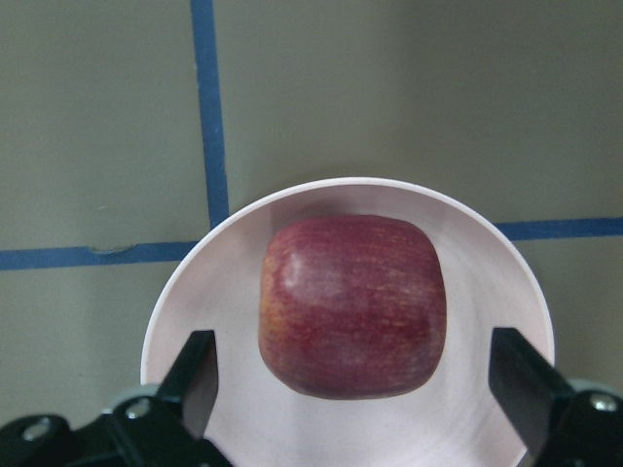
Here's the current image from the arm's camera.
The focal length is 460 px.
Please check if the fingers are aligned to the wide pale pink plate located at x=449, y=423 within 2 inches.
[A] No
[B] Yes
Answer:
A
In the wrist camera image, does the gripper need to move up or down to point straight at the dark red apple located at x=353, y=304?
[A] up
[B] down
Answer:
A
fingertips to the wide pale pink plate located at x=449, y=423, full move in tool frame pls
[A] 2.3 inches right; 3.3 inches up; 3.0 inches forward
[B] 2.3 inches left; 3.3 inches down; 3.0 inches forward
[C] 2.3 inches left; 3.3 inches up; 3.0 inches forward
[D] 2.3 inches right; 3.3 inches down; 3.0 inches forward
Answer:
D
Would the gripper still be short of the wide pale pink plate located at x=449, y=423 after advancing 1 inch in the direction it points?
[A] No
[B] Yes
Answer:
B
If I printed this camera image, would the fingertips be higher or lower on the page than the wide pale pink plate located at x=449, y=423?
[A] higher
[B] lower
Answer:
A
